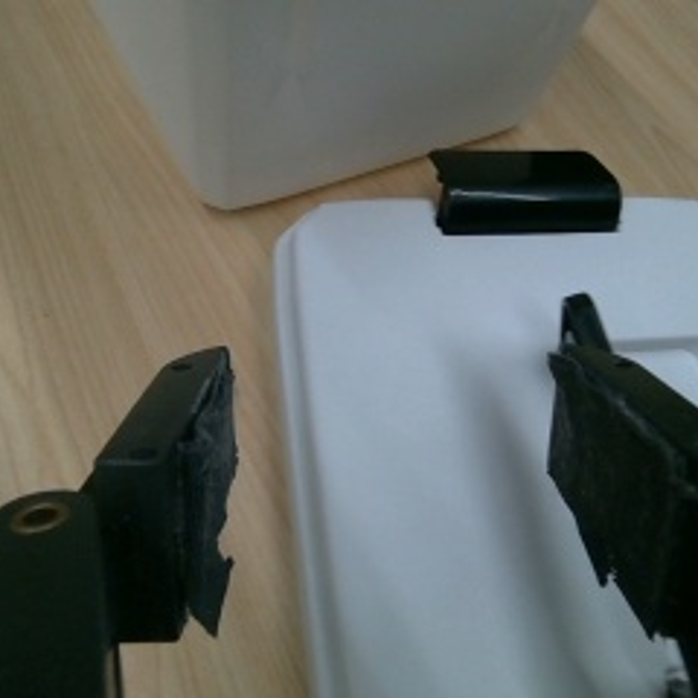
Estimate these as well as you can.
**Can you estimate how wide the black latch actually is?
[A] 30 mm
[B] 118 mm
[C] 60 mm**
[A]

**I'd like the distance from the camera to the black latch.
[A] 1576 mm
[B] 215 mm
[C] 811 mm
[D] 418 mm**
[B]

